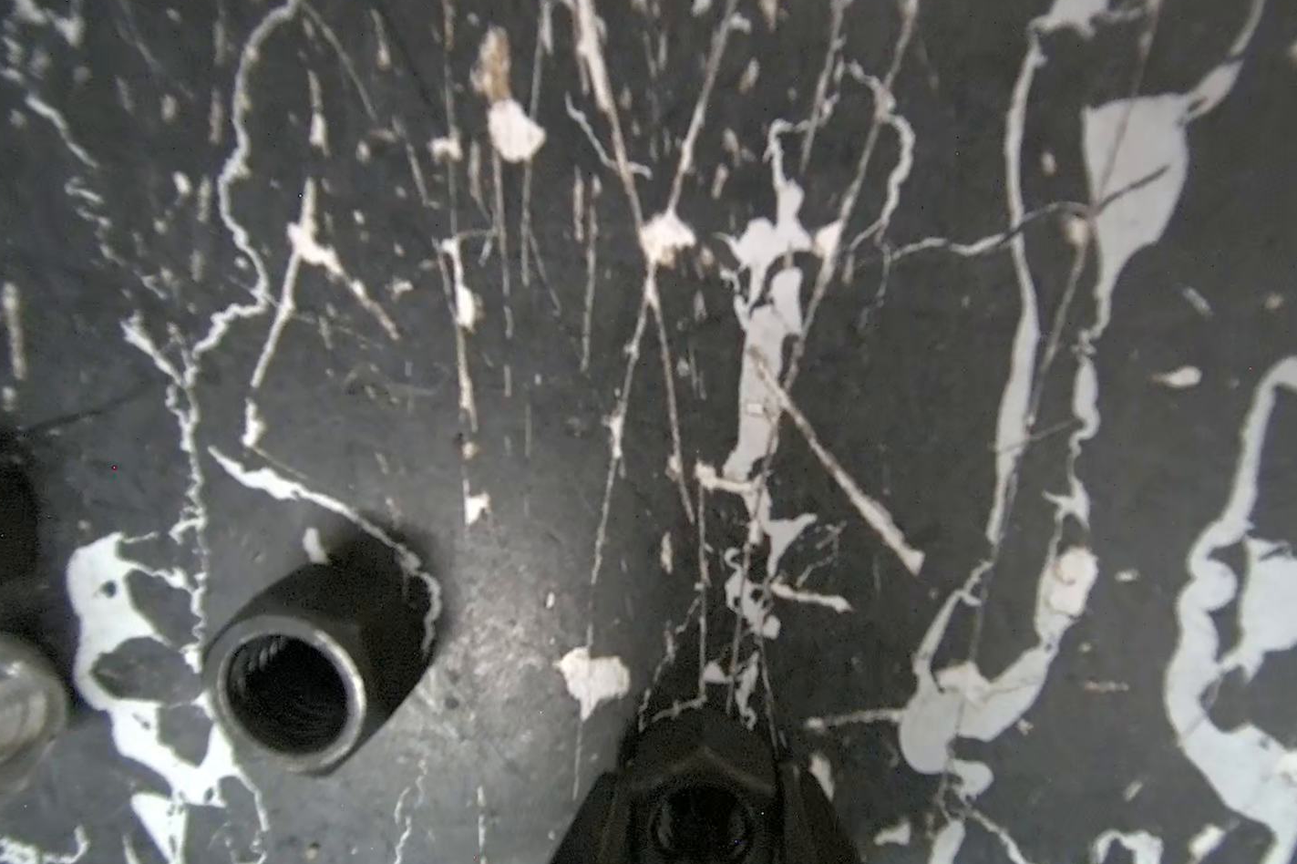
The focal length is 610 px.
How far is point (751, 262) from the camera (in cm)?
8.2
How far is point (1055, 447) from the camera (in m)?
0.085
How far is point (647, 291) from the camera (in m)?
0.083
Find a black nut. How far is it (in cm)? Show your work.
Position in the image: (701, 763)
Edge pixels: (635, 808), (775, 795)
Apparent size = sqrt((775 - 635)^2 + (808 - 795)^2) = 141 px
Actual size: about 2.0 cm
Distance from the camera = focal length * actual size / apparent size = 610 * 2.0 / 141 = 8.7 cm
